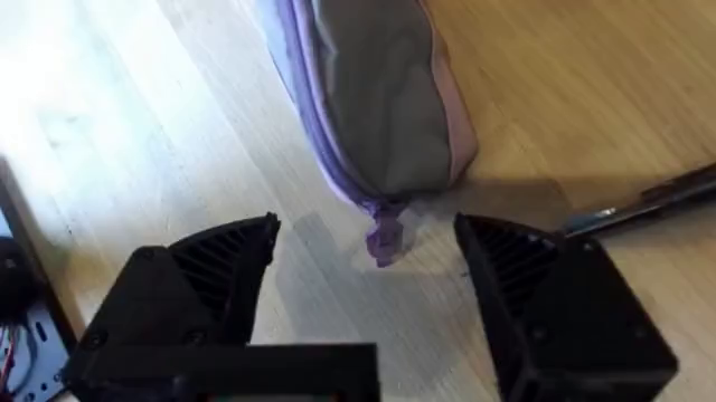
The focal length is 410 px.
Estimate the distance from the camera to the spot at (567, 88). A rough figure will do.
8 inches
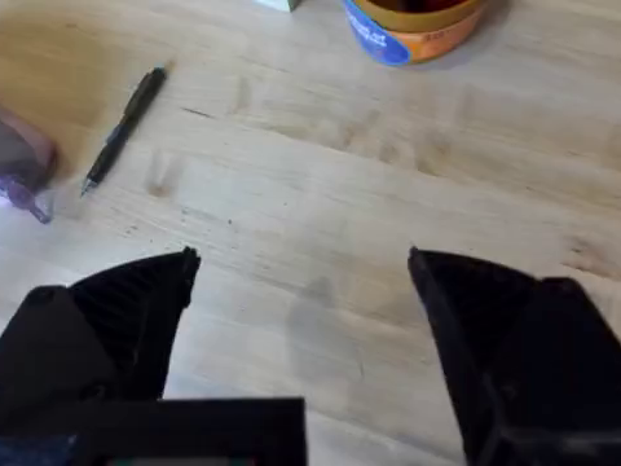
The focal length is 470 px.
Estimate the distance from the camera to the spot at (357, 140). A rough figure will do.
17 inches
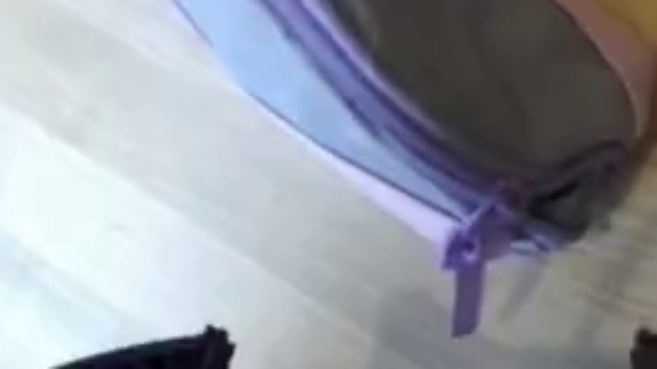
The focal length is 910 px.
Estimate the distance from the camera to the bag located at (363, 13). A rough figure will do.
8 inches
